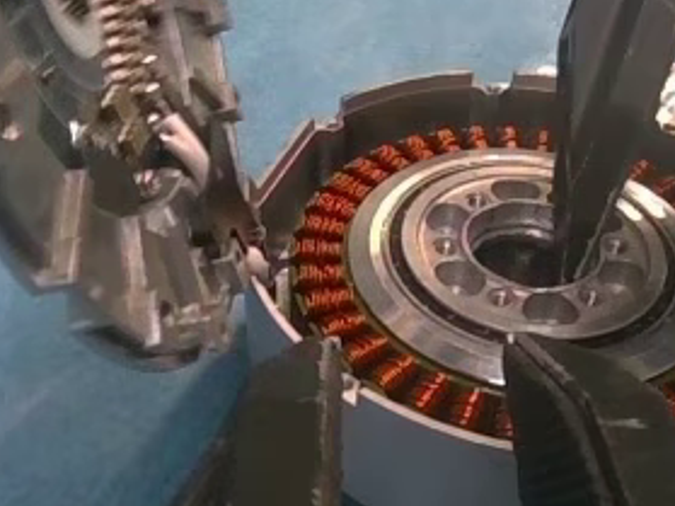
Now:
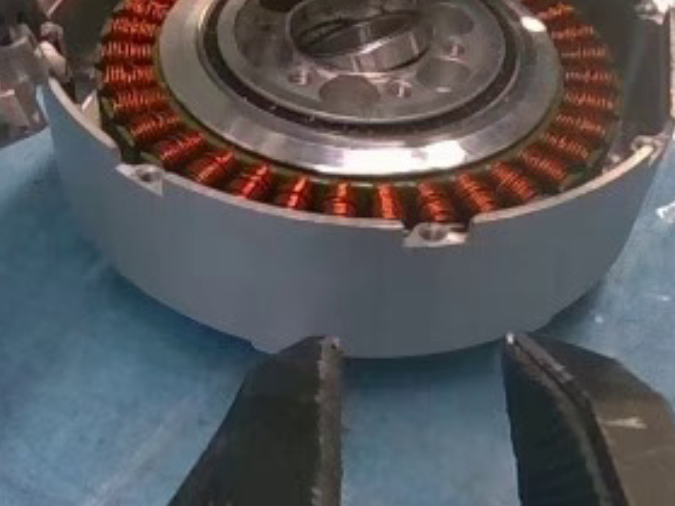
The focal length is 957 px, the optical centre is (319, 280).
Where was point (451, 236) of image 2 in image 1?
hidden
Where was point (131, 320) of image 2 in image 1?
hidden
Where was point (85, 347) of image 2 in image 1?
out of view
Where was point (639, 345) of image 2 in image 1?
out of view
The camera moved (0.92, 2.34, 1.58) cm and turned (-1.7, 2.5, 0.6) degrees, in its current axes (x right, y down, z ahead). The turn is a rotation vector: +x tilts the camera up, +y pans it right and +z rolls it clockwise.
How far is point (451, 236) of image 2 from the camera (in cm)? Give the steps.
Same point in image 1: hidden, so can't triangulate
Depth by eye ≈ 11.0 cm
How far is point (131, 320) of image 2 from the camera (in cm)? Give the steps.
Same point in image 1: hidden, so can't triangulate
Depth by eye ≈ 13.8 cm
